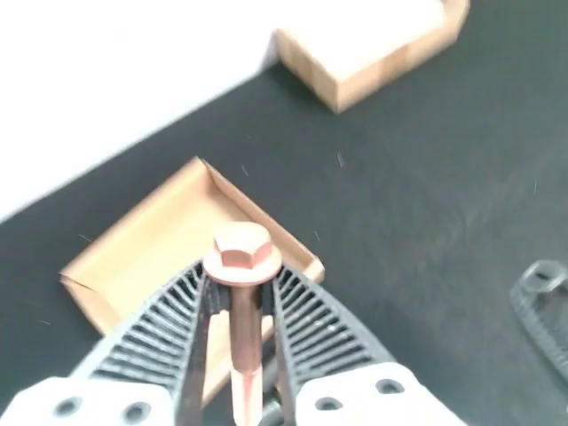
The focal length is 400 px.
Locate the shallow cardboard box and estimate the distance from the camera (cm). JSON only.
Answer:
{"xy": [134, 257], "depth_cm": 45.3}

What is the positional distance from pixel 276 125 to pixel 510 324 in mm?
347

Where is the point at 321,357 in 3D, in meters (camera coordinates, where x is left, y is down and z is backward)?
(-0.010, 0.032, -0.085)

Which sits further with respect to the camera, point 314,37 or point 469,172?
point 314,37

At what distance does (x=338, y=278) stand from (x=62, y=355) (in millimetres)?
290

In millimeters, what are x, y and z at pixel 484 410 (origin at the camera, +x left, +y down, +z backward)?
(-174, 170, -337)

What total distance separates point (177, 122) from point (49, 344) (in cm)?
31.4

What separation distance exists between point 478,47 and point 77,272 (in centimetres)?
59.1

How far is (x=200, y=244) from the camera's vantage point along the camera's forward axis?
454 mm

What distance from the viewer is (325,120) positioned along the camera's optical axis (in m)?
0.53

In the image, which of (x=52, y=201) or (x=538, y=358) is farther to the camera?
(x=52, y=201)

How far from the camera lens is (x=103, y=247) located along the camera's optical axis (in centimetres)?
43.3

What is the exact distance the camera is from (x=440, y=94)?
20.78 inches

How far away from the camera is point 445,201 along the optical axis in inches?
17.48

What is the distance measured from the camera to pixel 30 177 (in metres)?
0.51

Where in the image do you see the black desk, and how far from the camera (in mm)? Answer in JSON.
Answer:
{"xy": [426, 196], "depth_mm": 450}

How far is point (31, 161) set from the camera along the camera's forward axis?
0.50 meters

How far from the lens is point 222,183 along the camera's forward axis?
0.47 metres

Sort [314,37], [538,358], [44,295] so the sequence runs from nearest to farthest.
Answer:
1. [538,358]
2. [44,295]
3. [314,37]
